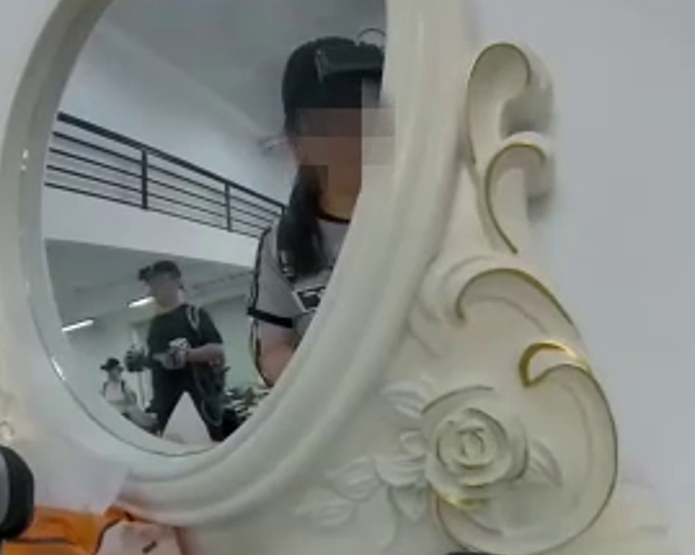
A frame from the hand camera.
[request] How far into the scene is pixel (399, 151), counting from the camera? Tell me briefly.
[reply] Pixel (399, 151) appears at a camera distance of 21.9 cm.
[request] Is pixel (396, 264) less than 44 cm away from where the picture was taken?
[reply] Yes.
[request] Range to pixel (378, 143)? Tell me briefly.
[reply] In this image, the depth of pixel (378, 143) is roughly 22.5 cm.
